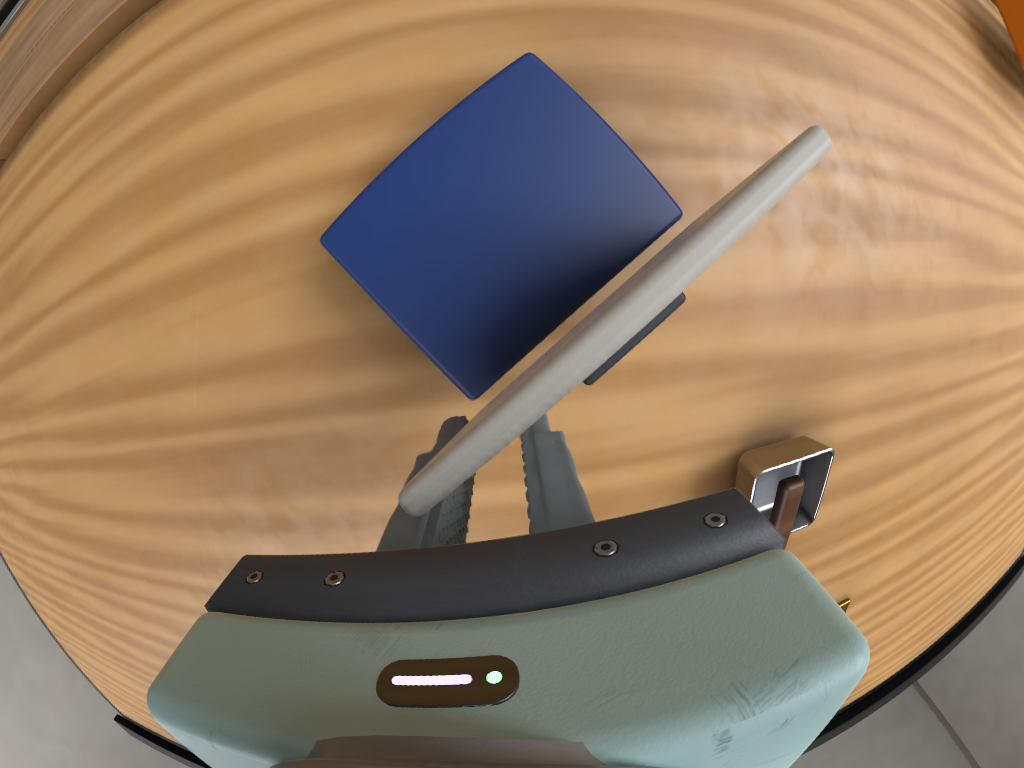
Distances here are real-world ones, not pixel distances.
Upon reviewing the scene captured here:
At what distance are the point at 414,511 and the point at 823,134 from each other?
0.137 m

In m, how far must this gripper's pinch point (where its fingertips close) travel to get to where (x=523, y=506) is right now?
0.123

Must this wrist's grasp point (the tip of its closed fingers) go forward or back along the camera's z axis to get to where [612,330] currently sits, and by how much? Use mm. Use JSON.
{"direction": "back", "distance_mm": 106}

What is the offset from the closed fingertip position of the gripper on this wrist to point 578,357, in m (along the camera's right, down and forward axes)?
(0.020, -0.028, -0.104)

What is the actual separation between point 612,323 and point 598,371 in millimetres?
50

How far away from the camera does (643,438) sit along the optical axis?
27.4 centimetres

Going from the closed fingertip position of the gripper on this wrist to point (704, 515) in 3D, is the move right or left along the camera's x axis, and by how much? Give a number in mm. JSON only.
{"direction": "right", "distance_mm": 42}

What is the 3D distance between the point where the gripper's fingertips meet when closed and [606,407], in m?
0.109

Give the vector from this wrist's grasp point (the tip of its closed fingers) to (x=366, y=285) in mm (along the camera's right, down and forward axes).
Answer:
(-66, -72, 5)

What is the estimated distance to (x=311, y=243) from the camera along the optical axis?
23.3cm

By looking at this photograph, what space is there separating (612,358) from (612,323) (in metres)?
0.049

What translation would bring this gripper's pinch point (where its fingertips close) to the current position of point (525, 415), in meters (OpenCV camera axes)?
(0.010, -0.017, -0.101)

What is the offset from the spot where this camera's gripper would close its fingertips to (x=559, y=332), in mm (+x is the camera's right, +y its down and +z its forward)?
(37, -56, 69)

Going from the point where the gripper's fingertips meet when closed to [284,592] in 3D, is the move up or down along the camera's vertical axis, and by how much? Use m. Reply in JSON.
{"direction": "down", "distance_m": 0.017}

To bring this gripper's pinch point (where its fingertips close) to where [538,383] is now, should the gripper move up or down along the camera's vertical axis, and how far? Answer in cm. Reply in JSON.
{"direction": "up", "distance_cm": 2.3}

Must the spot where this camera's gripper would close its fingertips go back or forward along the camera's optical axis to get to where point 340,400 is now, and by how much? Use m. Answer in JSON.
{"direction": "forward", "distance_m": 0.078}

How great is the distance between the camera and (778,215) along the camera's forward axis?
0.231 meters

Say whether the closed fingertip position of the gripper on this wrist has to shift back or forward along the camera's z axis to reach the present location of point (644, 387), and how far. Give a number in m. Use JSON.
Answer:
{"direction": "forward", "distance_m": 0.079}

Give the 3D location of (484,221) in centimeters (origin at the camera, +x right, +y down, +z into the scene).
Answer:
(-1.3, -7.8, 18.2)

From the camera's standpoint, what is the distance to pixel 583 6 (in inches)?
7.47
